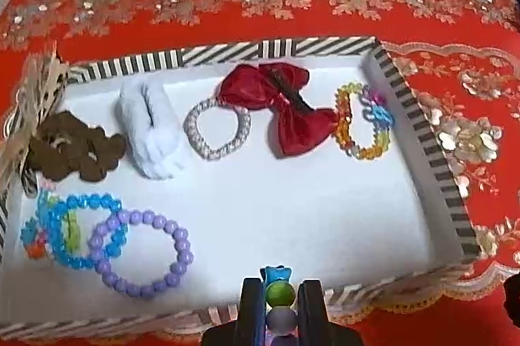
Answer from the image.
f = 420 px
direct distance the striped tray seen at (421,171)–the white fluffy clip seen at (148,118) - 20.9 cm
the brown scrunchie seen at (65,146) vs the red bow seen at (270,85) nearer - the brown scrunchie
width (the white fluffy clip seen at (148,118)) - 3.9 cm
